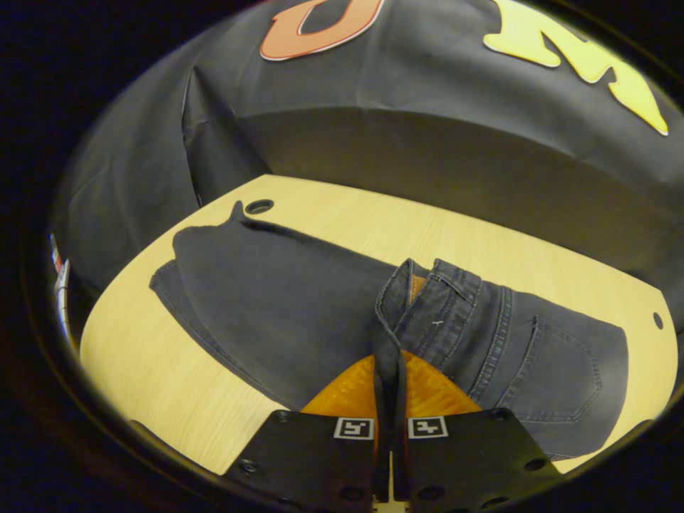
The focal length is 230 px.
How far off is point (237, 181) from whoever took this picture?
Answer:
Roughly 46.7 cm
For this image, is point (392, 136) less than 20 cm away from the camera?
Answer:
Nope
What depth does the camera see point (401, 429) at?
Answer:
Roughly 6.1 cm
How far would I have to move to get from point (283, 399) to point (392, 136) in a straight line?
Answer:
Roughly 38.5 cm
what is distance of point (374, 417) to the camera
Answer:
Roughly 7.2 cm
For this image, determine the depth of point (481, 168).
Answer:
Roughly 26.5 cm
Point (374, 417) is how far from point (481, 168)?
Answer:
Roughly 35.1 cm
